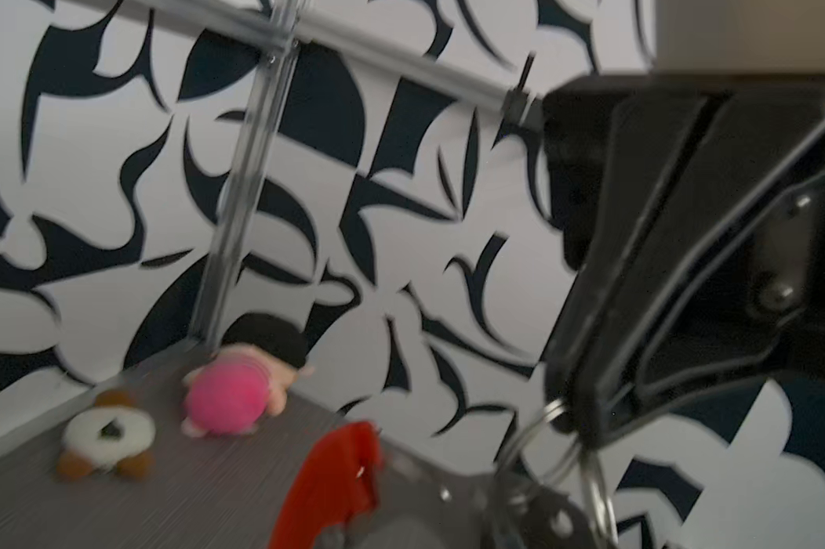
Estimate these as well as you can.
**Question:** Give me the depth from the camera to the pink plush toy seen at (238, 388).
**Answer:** 596 millimetres.

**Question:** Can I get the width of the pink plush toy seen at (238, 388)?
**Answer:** 97 millimetres.

